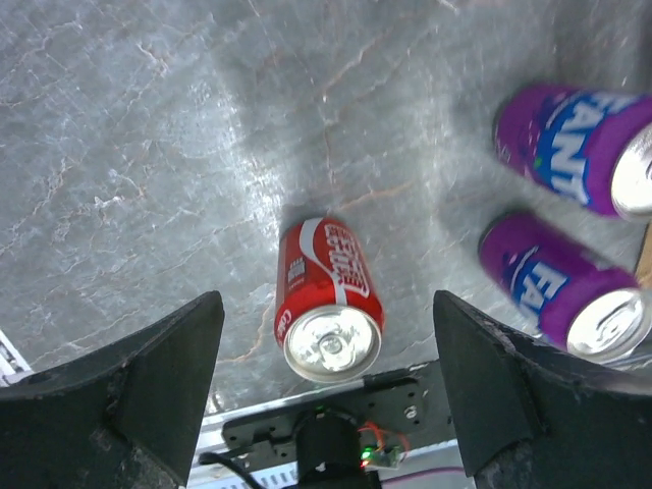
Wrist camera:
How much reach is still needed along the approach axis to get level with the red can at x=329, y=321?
Still 0.9 inches.
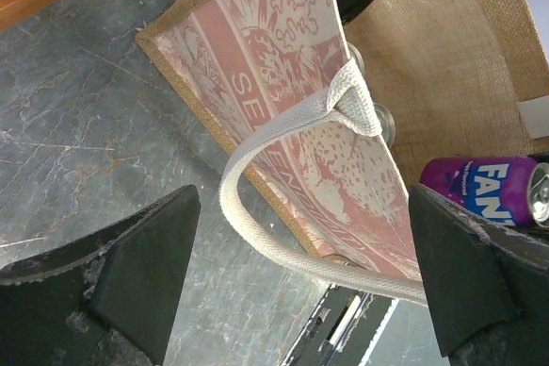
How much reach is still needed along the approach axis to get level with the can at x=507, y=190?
Still 3.1 inches.
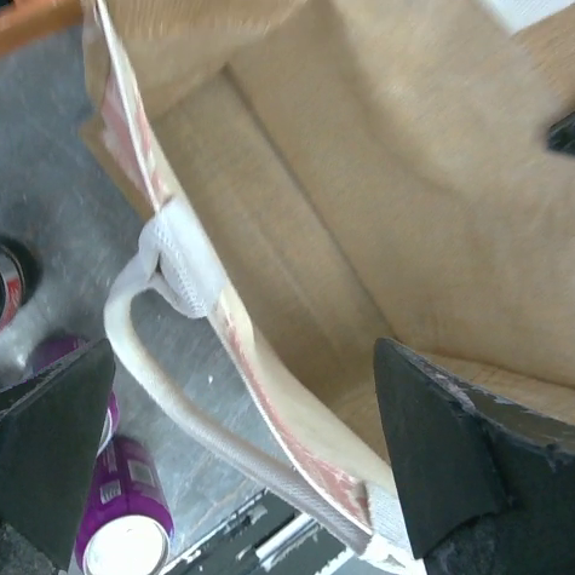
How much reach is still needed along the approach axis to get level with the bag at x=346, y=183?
Still 8.8 inches.
